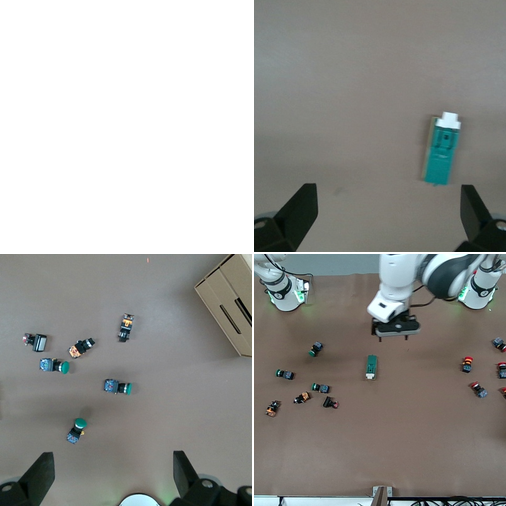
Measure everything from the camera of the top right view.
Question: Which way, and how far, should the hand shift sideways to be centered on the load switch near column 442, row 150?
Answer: right by 79 mm

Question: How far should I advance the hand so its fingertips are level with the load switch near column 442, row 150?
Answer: 275 mm

